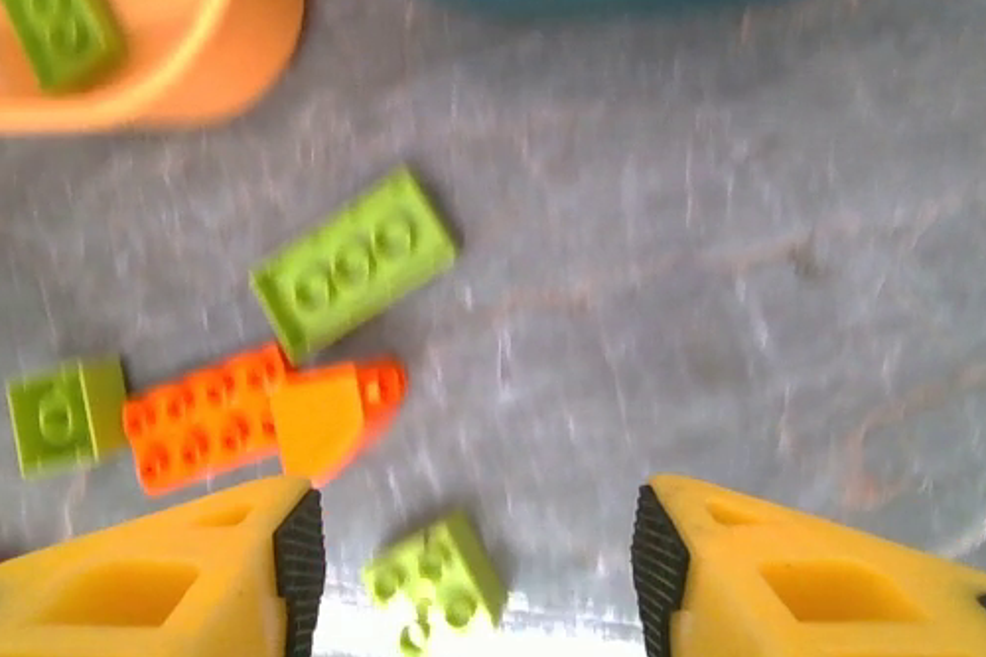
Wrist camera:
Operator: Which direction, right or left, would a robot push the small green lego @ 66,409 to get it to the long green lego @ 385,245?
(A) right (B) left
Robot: (A)
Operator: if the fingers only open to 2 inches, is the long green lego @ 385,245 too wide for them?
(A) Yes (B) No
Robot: (B)
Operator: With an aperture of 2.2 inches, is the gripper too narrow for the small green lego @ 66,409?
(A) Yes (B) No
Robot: (B)
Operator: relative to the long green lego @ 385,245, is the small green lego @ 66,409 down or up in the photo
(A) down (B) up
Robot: (A)
